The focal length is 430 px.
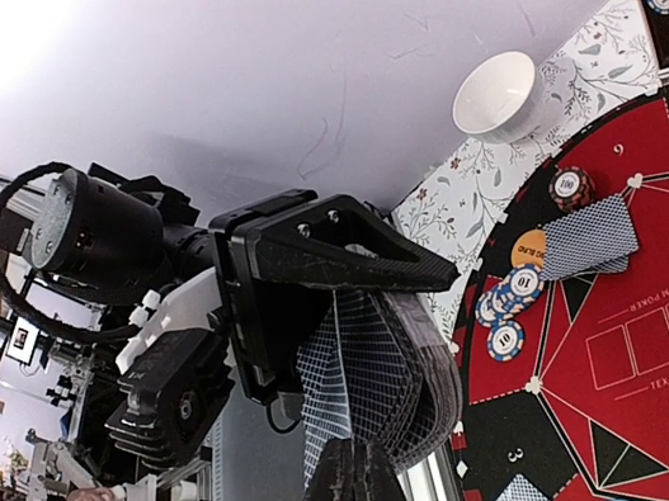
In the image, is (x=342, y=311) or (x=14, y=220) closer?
(x=342, y=311)

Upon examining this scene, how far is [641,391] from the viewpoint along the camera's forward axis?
0.850 ft

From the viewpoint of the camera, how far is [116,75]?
0.490 m

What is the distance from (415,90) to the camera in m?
0.563

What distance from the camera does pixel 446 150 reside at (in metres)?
0.628

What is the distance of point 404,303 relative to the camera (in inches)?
5.99

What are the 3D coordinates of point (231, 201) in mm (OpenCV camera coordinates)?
(-160, -76, 659)

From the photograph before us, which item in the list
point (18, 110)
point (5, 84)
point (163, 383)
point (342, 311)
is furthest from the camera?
point (18, 110)

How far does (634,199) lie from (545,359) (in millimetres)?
165

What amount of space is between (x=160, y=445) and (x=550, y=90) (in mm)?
524

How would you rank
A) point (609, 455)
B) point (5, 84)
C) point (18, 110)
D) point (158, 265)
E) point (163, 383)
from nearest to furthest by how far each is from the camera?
point (163, 383) < point (158, 265) < point (609, 455) < point (5, 84) < point (18, 110)

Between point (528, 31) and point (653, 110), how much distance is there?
0.825 ft

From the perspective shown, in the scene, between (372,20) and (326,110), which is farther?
(326,110)

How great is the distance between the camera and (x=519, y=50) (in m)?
0.525

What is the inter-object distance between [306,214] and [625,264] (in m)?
0.285

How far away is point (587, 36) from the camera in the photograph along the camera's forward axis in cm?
43.0

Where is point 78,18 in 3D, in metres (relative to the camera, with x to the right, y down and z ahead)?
(-0.328, -0.289, 0.426)

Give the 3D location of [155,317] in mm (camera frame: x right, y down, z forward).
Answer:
(-72, 27, 163)

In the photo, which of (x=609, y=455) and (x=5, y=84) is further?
(x=5, y=84)

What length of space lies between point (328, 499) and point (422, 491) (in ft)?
1.252

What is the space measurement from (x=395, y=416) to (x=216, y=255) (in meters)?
0.106

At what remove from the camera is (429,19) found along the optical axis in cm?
49.4

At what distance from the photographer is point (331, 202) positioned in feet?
0.653
